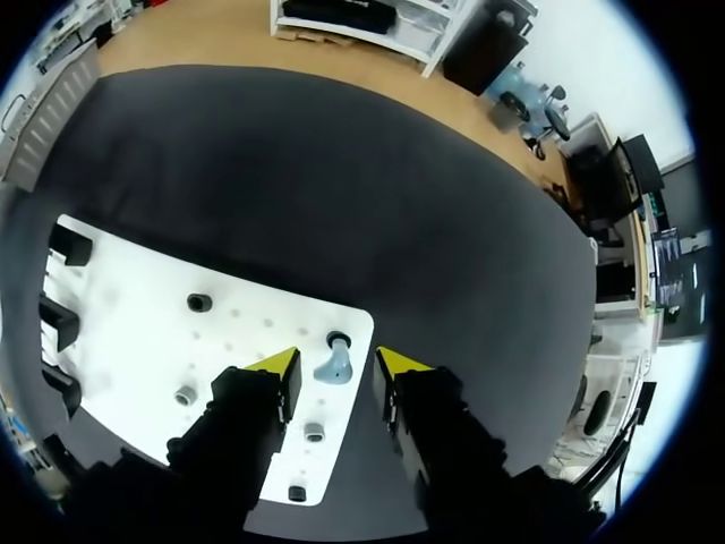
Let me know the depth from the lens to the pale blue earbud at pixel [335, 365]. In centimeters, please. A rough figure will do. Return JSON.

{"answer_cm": 10}

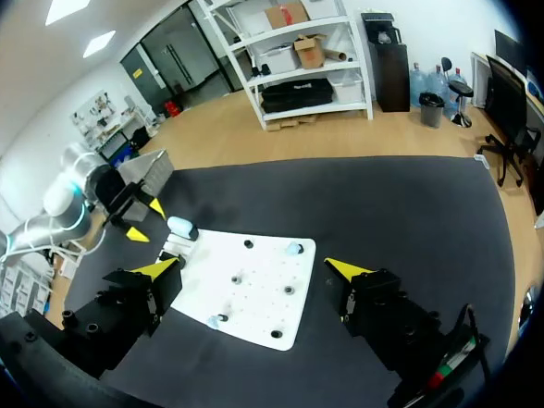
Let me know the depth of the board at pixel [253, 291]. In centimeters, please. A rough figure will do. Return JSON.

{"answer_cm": 26}

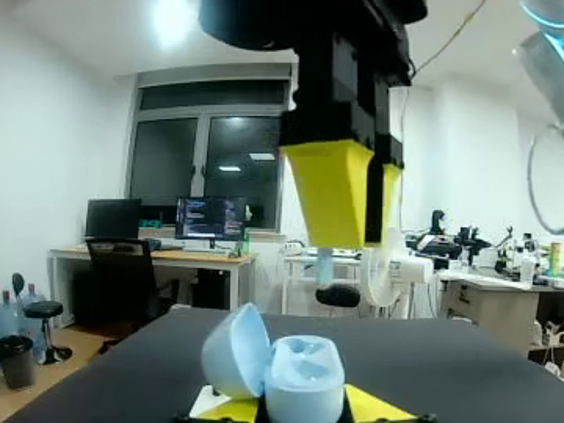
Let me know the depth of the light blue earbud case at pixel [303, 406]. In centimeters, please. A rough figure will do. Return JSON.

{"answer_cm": 8}

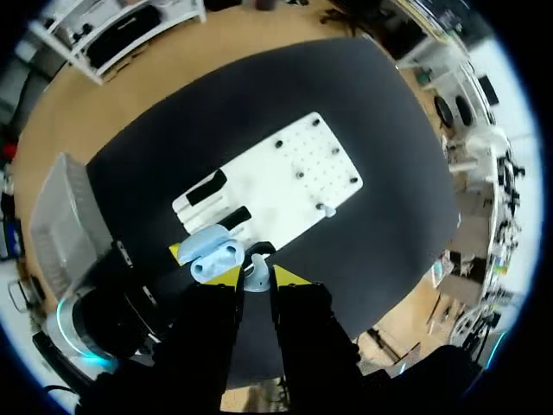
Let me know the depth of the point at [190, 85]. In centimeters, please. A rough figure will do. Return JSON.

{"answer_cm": 28}

